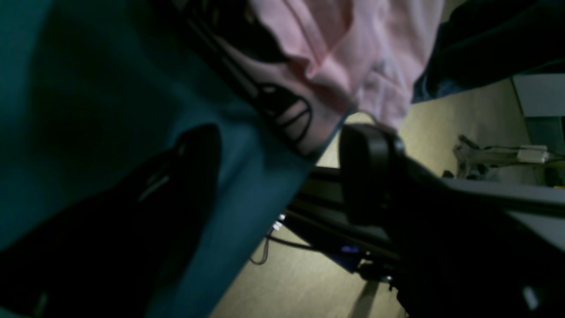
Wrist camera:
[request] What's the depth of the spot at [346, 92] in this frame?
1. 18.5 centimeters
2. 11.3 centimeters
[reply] 2
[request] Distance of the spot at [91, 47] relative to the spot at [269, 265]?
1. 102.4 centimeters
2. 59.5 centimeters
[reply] 1
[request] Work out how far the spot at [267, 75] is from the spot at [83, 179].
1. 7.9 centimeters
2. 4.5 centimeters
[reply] 1
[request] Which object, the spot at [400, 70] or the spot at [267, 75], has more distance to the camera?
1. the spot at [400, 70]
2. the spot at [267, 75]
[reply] 1
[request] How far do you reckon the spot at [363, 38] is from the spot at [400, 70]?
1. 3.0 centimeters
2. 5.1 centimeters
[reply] 1
